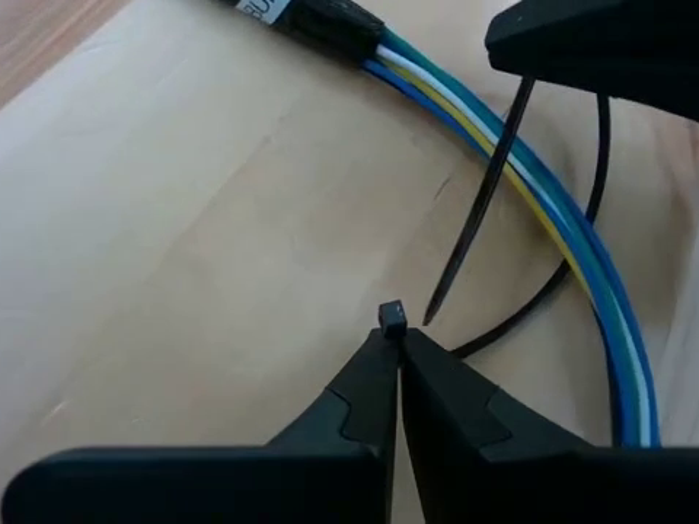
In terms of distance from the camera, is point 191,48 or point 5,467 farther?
point 191,48

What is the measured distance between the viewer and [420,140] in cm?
14.3

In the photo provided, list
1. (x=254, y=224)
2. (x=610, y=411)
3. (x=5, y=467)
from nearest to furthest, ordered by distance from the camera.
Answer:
1. (x=5, y=467)
2. (x=254, y=224)
3. (x=610, y=411)

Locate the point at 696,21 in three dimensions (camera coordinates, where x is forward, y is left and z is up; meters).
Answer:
(0.098, -0.073, 0.051)

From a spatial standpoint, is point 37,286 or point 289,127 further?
point 289,127

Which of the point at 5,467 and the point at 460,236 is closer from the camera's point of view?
the point at 5,467

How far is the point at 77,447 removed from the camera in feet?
0.311

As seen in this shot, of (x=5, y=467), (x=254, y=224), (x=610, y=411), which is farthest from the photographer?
(x=610, y=411)

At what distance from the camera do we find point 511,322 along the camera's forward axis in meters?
0.137

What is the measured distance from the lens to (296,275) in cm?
12.0

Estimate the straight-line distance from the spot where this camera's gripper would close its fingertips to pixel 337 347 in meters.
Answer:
0.018

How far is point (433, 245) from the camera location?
0.136m

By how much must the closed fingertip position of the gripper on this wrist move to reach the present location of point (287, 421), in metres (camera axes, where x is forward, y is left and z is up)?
(0.001, 0.026, -0.017)

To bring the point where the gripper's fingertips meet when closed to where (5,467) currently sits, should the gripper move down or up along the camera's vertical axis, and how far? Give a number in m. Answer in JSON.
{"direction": "down", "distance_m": 0.020}

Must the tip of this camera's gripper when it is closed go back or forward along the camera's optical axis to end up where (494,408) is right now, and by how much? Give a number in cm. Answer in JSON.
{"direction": "back", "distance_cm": 4.2}

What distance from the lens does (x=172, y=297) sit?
0.108m

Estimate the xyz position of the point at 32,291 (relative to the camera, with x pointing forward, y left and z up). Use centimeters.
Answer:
(9.9, 6.6, -0.6)

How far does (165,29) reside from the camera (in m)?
0.123

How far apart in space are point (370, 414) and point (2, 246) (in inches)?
3.40

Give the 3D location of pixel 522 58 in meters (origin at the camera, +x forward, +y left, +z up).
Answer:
(0.129, -0.048, 0.056)

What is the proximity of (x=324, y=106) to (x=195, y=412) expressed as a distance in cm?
8.7

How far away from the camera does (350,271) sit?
125 mm

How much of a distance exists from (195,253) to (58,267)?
0.028 metres

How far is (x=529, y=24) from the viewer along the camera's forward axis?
0.401 ft

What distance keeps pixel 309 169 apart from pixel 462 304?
5.7 centimetres

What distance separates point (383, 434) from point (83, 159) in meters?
0.093

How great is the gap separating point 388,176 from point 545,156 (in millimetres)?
61
